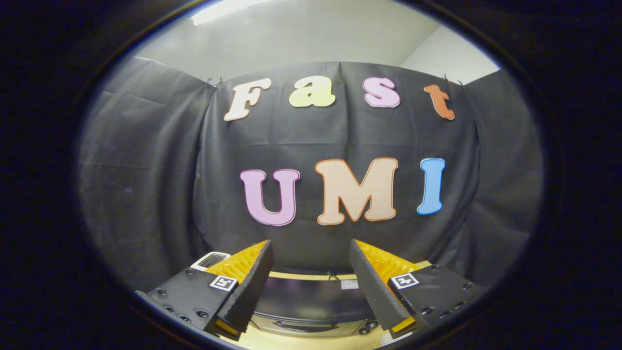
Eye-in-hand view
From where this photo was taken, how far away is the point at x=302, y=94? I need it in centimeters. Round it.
69 cm

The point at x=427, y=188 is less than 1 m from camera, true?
yes

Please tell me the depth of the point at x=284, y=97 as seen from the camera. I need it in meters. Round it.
0.70 m

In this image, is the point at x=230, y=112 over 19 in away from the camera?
yes

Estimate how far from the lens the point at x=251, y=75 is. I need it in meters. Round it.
0.73 m

